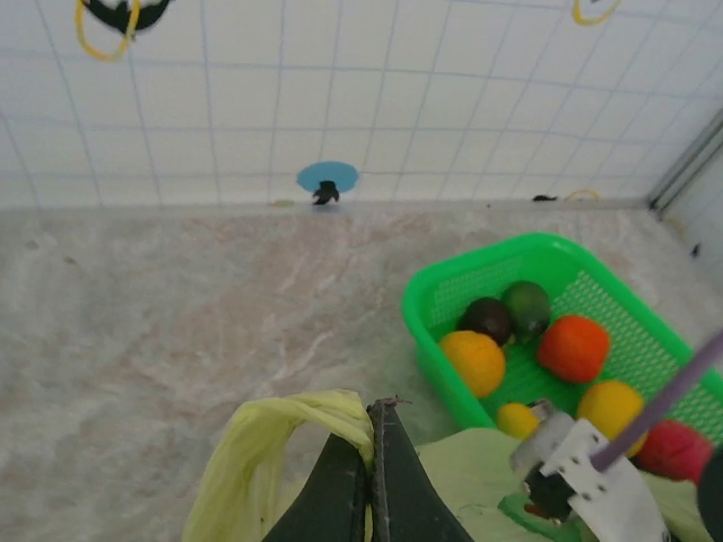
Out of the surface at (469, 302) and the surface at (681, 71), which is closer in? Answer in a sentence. It's the surface at (469, 302).
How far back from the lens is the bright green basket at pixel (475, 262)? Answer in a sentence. The camera is 0.487 m from the bright green basket at pixel (475, 262).
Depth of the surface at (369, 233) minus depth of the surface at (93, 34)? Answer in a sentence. It's 0.187 m deeper.
